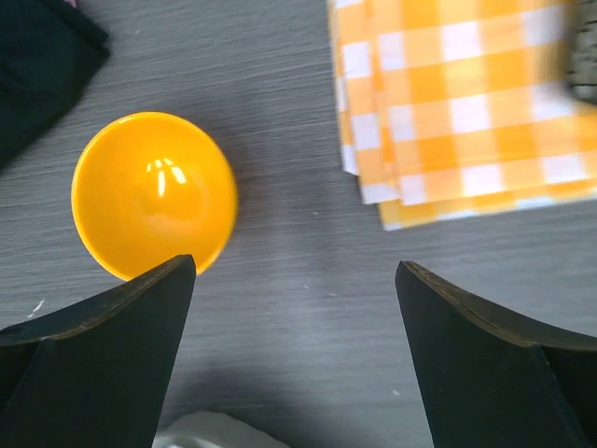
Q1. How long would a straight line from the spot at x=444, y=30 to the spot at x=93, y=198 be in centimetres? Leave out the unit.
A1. 26.5

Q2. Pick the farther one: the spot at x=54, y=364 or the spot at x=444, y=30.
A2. spot at x=444, y=30

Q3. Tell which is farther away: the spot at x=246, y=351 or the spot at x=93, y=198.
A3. spot at x=246, y=351

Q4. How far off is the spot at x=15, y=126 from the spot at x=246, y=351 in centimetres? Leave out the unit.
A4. 24.4

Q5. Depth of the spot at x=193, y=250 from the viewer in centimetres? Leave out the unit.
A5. 25.9

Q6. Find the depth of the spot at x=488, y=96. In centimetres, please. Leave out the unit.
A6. 24.9

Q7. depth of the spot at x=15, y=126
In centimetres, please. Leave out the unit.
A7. 26.8

